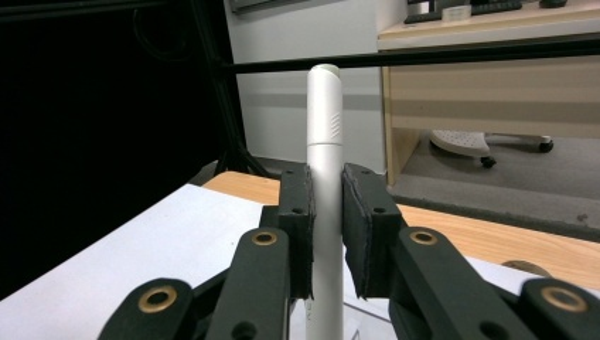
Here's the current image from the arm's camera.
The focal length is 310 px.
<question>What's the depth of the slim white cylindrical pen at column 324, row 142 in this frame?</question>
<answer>0.3 ft</answer>
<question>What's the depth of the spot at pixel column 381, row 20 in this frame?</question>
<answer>4.1 ft</answer>
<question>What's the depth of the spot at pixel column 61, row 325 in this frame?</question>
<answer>1.2 ft</answer>
